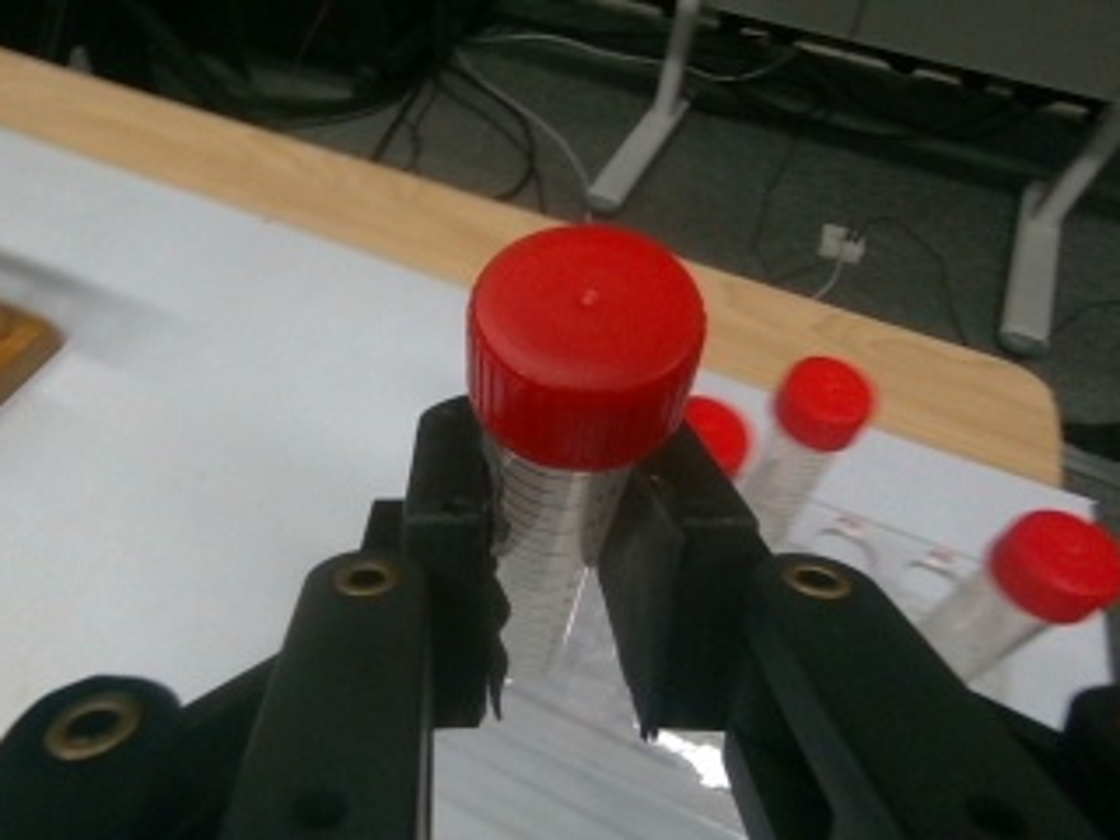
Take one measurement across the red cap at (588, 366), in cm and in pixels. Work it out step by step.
Real size ≈ 1.9 cm
Edge pixels: (588, 229), (588, 470)
Size in the image = 470 - 229 = 241 px
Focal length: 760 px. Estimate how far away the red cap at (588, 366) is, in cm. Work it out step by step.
Depth = focal length × real size / size in the image = 760 × 1.9 / 241 = 6.0 cm
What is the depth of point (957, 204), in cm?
147.7
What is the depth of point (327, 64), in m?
1.584
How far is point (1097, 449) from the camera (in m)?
1.063
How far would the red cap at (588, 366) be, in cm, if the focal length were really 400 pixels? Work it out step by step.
Depth = focal length × real size / size in the image = 400 × 1.9 / 241 = 3.2 cm
